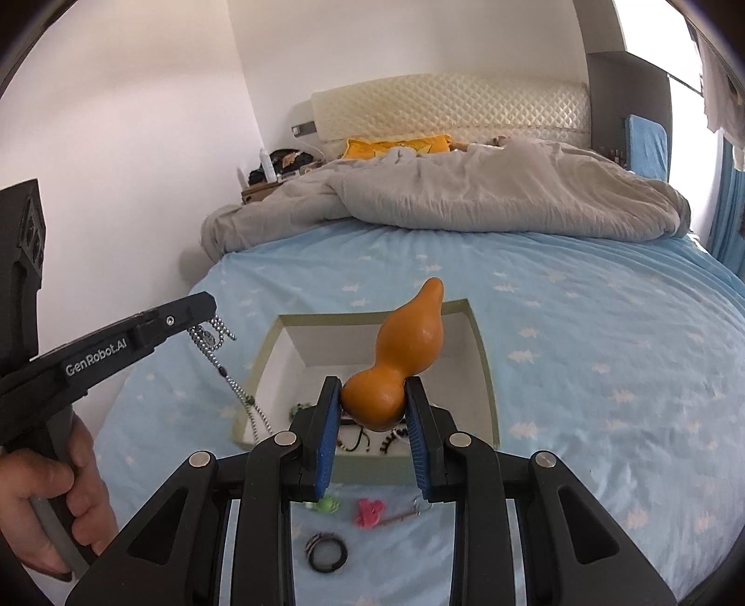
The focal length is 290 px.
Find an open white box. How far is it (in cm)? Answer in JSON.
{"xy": [484, 368], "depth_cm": 25.4}
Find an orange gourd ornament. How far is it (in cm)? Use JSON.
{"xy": [401, 354], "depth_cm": 11.6}
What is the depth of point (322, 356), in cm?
39.9
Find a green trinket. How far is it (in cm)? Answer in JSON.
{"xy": [328, 505], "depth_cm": 25.2}
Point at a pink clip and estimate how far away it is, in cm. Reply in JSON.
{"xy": [370, 511], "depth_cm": 23.9}
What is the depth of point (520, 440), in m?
0.270
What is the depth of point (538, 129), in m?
1.199
